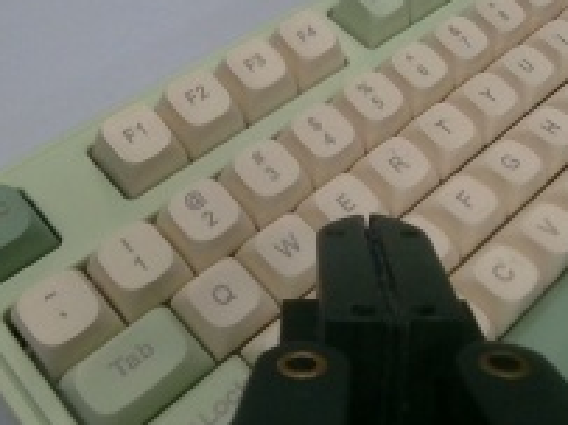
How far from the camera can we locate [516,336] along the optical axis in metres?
0.13

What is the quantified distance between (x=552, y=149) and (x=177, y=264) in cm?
10.3

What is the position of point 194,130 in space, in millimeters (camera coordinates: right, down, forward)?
(-22, -20, 153)

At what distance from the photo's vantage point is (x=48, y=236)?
0.14m

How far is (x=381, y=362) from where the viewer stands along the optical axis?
72 millimetres

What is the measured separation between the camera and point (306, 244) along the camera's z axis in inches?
5.53

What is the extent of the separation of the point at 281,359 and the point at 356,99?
10.7 centimetres

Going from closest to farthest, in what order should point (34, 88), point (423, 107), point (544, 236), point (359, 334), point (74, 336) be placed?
point (359, 334) < point (74, 336) < point (544, 236) < point (423, 107) < point (34, 88)

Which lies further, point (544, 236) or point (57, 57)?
point (57, 57)

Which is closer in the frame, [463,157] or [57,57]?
[463,157]

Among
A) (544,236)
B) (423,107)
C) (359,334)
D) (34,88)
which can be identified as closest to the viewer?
(359,334)

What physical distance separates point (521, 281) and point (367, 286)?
0.07m

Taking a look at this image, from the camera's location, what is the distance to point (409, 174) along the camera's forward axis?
153mm

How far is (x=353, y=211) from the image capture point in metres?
0.15

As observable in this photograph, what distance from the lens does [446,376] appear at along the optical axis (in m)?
0.07

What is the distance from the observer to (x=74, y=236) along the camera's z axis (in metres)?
0.14

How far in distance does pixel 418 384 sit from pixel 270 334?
0.06 m

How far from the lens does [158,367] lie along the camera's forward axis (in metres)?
0.12

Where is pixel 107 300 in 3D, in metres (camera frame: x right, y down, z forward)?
(-0.039, 0.020, 0.135)

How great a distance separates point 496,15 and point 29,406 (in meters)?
0.17

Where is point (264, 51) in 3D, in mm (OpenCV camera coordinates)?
(-5, -43, 166)

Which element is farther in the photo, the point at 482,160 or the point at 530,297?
the point at 482,160

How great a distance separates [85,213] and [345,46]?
9.1 cm
